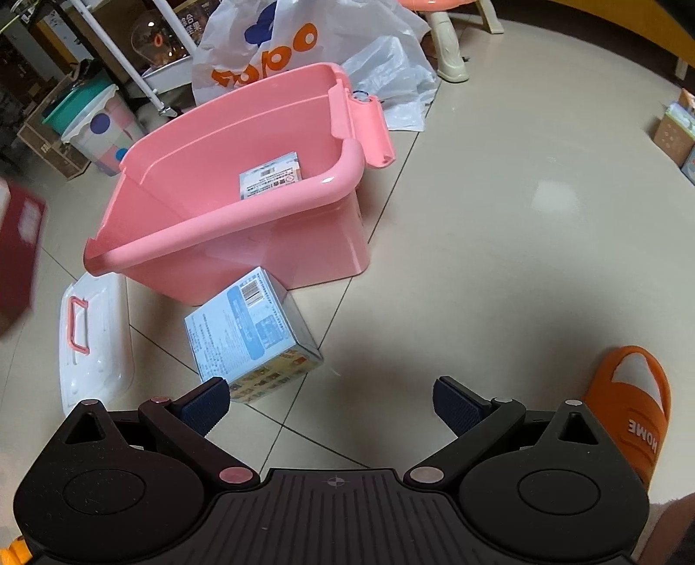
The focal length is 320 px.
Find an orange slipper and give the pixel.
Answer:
(634, 400)

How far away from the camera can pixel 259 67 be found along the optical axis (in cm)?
31.5

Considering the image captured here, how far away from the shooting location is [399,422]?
275 millimetres

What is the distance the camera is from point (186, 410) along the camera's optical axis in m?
0.10

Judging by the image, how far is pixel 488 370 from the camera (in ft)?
0.88

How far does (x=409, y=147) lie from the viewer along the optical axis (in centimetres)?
39.3

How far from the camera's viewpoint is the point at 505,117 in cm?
37.4

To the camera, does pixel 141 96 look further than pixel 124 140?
Yes

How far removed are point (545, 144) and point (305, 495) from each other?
1.612 feet

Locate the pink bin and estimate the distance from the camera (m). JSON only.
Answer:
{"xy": [243, 212], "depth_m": 0.199}

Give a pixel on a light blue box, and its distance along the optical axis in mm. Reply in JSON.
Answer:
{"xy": [253, 334], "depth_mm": 263}

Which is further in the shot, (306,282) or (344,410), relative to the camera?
(306,282)

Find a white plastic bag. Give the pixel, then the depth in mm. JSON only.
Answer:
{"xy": [278, 47], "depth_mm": 284}

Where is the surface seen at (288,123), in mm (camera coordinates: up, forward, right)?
(200, 319, -48)

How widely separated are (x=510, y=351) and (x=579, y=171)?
0.28 metres

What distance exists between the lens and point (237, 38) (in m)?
0.28

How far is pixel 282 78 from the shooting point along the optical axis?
270 millimetres

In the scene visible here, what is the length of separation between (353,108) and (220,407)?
0.26m

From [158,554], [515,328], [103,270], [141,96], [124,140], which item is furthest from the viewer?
[141,96]

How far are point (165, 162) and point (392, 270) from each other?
30.9 centimetres

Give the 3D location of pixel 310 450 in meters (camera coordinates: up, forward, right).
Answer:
(-0.139, 0.286, -0.020)

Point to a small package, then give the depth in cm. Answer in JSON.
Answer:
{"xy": [270, 176], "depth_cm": 32.8}
